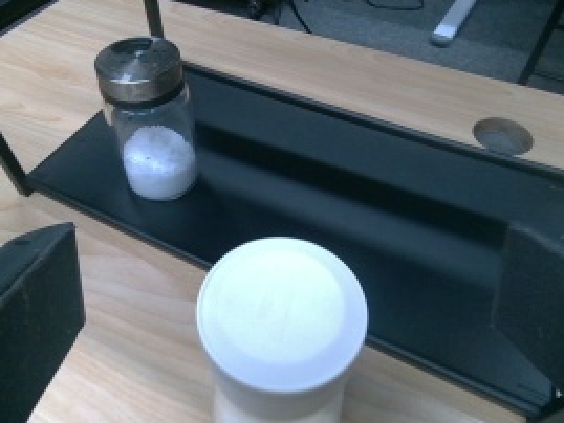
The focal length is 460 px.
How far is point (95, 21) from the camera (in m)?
0.567
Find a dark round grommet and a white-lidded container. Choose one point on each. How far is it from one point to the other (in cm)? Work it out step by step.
Dark round grommet: pixel (502, 137), depth ≈ 40.3 cm
White-lidded container: pixel (282, 319), depth ≈ 14.9 cm
Difference in the image plane ≈ 23.9 cm
Depth difference = 40.3 - 14.9 = 25.4 cm
Total distance = sqrt(difference in the image plane^2 + depth difference^2) = sqrt(23.9^2 + 25.4^2) = 34.9 cm
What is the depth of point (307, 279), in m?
0.157
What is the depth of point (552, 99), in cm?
43.6
